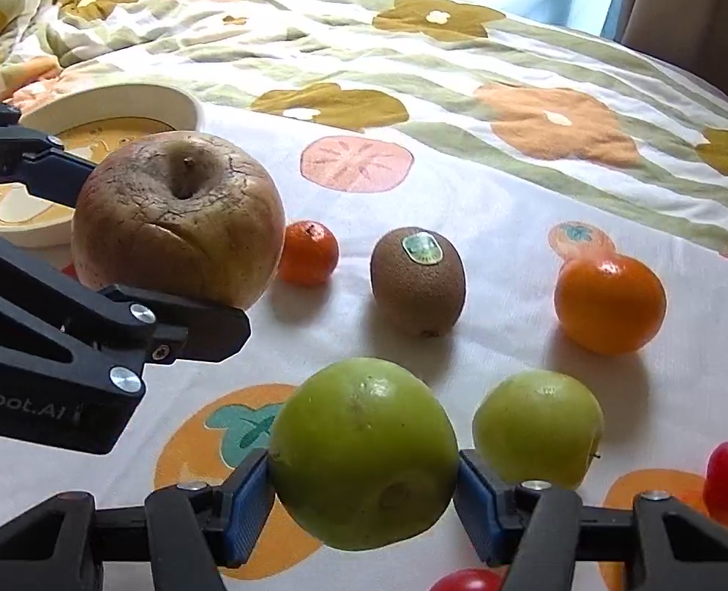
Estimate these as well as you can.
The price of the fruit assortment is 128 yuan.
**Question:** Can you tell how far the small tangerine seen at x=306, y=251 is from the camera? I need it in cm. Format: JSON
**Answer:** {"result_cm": 29.2}

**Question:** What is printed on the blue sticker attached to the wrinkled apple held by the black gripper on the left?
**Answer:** The wrinkled apple has no visible sticker.

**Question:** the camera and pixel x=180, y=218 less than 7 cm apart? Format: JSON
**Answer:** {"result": false}

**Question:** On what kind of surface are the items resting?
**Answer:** They are resting on a white cloth printed with colourful fruit designs.

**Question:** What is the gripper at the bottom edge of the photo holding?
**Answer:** It is holding a round green fruit between its two jaws.

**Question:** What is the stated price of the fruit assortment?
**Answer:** 128 yuan

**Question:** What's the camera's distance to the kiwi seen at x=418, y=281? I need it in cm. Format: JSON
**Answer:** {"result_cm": 26.8}

